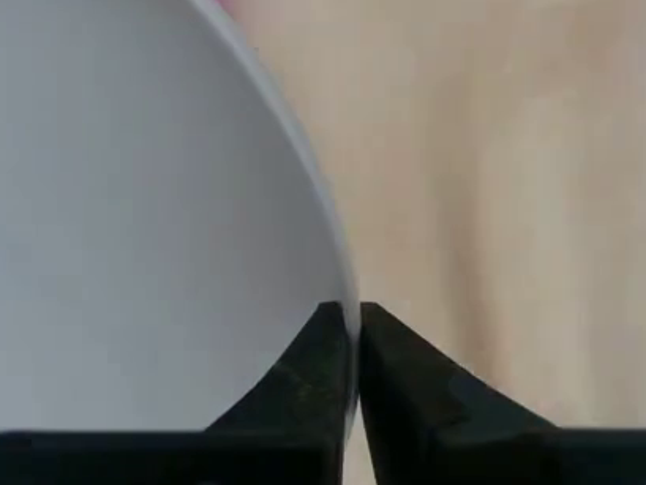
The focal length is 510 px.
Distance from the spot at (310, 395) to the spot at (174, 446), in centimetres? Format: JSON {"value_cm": 3.4}
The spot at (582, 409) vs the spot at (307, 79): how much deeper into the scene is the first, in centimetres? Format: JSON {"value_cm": 3.2}
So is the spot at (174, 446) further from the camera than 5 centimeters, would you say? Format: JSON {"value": false}
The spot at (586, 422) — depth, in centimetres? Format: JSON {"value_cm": 23.9}
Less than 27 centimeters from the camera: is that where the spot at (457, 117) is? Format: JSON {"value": true}
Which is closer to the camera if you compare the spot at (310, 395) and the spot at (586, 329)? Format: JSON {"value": "spot at (310, 395)"}
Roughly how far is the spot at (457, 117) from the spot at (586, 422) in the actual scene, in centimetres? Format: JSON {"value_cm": 15.2}
